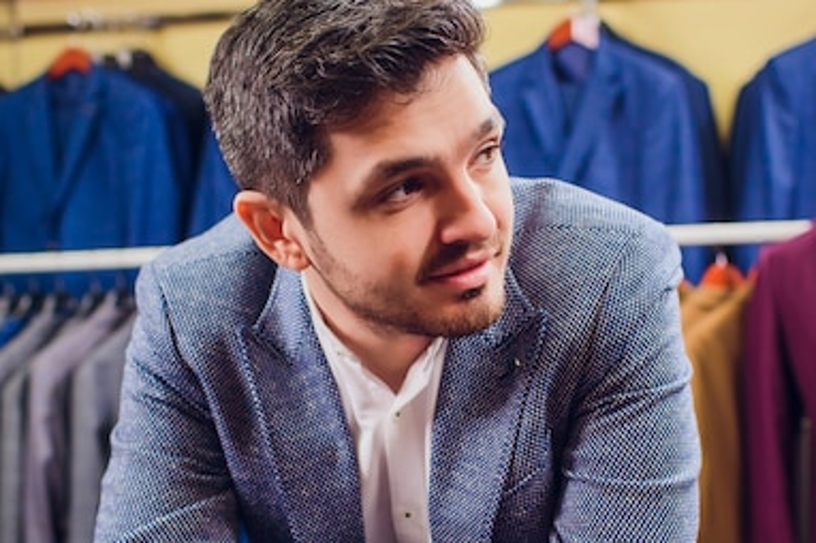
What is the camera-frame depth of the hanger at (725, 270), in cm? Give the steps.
Edges: (701, 278), (745, 278)
True size parallel to the image plane ≈ 9.6 cm
Size in the image = 745 - 701 = 44 px
Focal length ≈ 1100 px
Distance from the camera = focal length · true size / size in the image = 1100 · 9.6 / 44 = 240.0 cm
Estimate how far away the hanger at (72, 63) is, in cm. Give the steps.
Edges: (46, 72), (93, 61)
True size parallel to the image plane ≈ 13.4 cm
Size in the image = √((93 - 46)² + (72 - 61)²) = 48 px
Distance from the camera = focal length · true size / size in the image = 1100 · 13.4 / 48 = 307.1 cm
